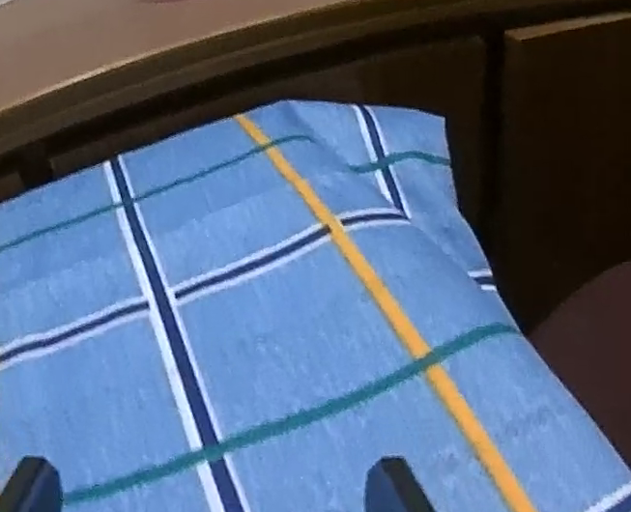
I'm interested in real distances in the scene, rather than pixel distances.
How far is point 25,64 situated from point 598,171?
0.511m

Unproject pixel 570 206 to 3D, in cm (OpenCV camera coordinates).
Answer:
(25.0, -5.2, 54.0)

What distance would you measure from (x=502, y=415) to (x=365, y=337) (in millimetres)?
56

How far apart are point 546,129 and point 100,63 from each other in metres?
0.352

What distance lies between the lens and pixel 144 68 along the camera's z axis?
0.328 metres

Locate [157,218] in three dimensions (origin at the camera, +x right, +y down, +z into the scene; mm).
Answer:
(-73, -18, 270)

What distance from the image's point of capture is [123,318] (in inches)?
8.92

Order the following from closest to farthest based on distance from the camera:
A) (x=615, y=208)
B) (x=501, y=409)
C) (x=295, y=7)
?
(x=501, y=409) → (x=295, y=7) → (x=615, y=208)

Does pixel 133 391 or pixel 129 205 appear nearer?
pixel 133 391

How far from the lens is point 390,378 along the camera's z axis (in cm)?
19.4

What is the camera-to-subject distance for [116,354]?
0.214 metres

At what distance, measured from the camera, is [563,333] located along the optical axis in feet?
1.200

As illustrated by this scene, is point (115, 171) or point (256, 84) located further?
point (256, 84)

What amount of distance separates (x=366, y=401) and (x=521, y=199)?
0.366m

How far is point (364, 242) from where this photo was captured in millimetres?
242

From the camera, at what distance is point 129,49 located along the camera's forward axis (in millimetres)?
341

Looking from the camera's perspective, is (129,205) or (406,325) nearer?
(406,325)

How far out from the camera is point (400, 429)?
0.588 ft

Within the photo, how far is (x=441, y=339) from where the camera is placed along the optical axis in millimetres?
203

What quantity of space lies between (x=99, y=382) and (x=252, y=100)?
0.225 m

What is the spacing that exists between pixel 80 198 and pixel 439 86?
26.9 cm

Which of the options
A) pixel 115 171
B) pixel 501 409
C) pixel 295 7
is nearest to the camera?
pixel 501 409

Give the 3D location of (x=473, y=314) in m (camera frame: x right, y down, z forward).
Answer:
(0.058, 0.020, 0.211)
